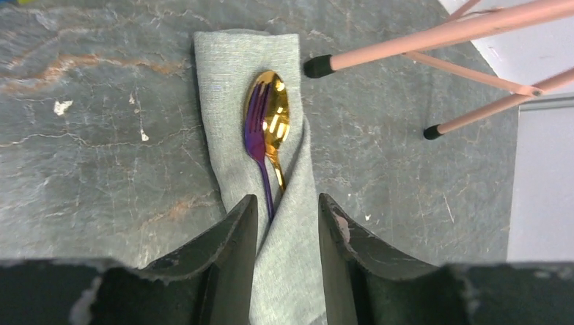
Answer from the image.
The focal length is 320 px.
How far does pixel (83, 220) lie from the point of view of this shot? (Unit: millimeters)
Approx. 191 mm
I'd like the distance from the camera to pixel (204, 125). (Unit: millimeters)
Approx. 240 mm
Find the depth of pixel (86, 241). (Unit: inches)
Approx. 7.6 in
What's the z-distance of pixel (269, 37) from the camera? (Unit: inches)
Approx. 9.2 in
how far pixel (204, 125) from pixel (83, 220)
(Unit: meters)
Approx. 0.100 m
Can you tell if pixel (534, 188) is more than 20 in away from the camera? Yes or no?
Yes
